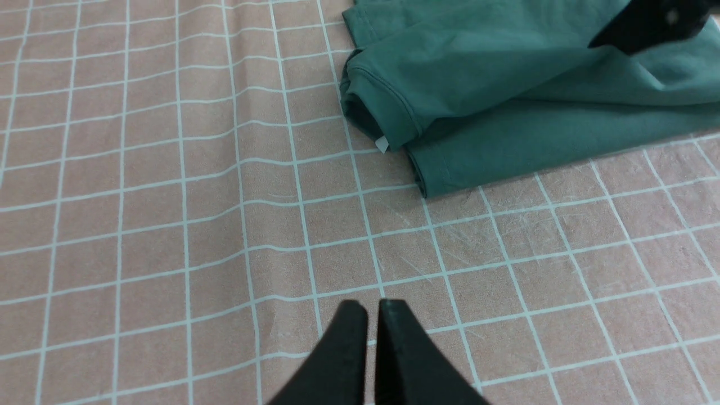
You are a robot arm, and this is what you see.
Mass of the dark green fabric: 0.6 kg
Quick check: how far is the spot at column 531, row 35 from the small white tag at column 383, row 143? (in mm) Tell me briefly.
It comes to 171 millimetres.
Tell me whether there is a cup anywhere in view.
No, there isn't one.
Report the depth value at the small white tag at column 383, row 143. (in mm) Tell me briefly.
Its depth is about 429 millimetres.
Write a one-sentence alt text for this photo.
A dark green piece of fabric lies loosely folded on a brownish cloth with a pale grid pattern.
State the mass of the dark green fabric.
The dark green fabric has a mass of 0.6 kg.
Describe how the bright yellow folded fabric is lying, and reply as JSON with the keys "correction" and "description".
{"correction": "The folded fabric is dark green, not bright yellow.", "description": "It is loosely folded, with one part laid over another."}
